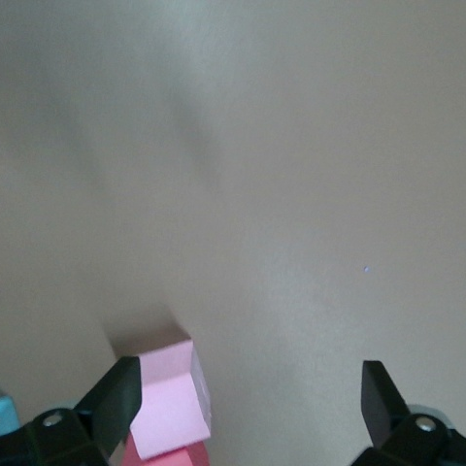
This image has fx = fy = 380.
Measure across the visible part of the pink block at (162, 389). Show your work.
Actual size: about 8.4 cm
Opposite edges: (151, 352), (180, 446)
Size in the image = sqrt((180 - 151)^2 + (446 - 352)^2) = 98 px
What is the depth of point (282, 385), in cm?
38.1
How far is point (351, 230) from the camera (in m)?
0.37
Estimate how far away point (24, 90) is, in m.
0.30
